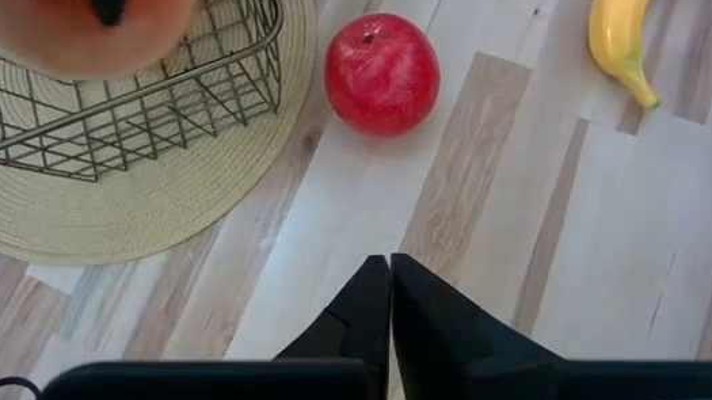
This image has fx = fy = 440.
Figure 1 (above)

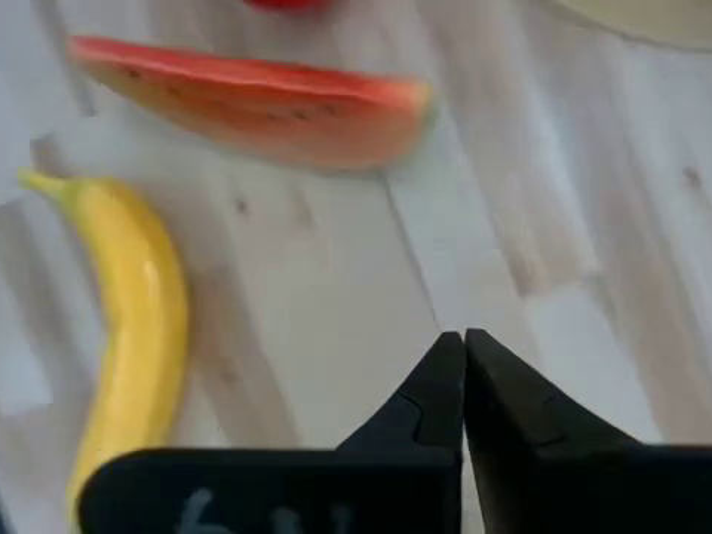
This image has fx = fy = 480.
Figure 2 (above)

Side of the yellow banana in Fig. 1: right.
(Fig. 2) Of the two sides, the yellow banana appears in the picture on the left.
